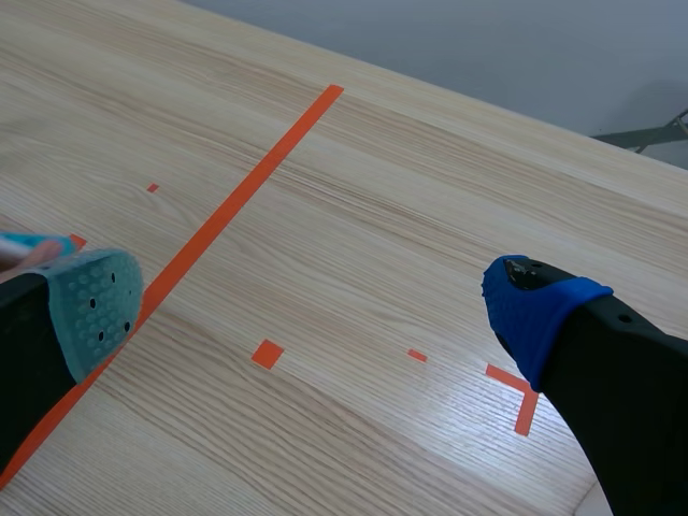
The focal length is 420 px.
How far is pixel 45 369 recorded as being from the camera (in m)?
0.083

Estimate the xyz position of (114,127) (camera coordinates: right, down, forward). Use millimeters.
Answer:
(-266, -144, 468)

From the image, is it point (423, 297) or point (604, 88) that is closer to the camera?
point (423, 297)

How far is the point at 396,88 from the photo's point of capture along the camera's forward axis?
0.523m

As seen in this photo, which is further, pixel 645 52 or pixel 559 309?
pixel 645 52

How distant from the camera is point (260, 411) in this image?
1.033ft

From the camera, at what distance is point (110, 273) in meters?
0.098

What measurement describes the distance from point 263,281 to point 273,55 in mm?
336

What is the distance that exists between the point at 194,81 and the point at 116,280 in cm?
49.0

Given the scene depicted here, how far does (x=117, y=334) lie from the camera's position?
10.2 cm

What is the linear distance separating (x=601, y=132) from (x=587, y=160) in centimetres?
116.6

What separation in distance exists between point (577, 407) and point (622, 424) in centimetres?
1.2

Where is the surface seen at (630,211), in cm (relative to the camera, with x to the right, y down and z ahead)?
(29.1, -4.6, 43.3)

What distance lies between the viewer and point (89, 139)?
0.456m

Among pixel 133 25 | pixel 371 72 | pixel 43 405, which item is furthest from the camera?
pixel 133 25

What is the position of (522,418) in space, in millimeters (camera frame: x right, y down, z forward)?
(132, 125, 320)

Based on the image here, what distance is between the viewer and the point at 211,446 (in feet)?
0.985

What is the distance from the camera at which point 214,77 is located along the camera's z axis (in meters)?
0.520

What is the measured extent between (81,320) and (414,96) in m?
0.494

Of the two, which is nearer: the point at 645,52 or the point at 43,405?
the point at 43,405

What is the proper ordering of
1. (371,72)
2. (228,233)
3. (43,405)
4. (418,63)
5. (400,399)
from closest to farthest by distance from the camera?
(43,405) → (400,399) → (228,233) → (371,72) → (418,63)

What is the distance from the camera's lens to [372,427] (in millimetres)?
312

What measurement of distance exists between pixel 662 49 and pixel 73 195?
1.489 metres
